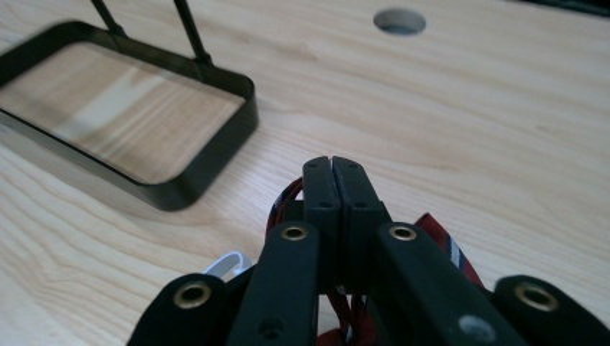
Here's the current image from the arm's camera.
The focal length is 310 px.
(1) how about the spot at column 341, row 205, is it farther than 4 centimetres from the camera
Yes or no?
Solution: Yes.
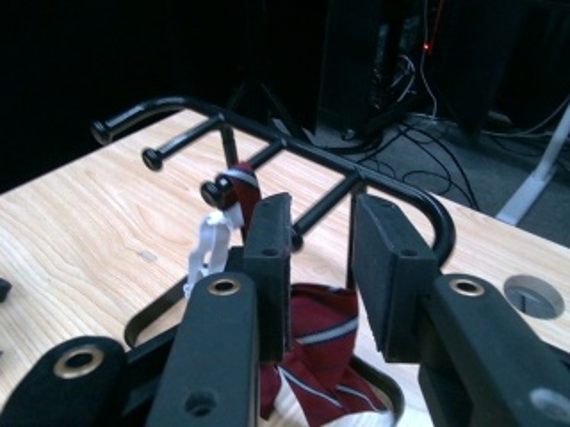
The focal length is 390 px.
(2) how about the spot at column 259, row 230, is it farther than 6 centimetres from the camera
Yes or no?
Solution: Yes.
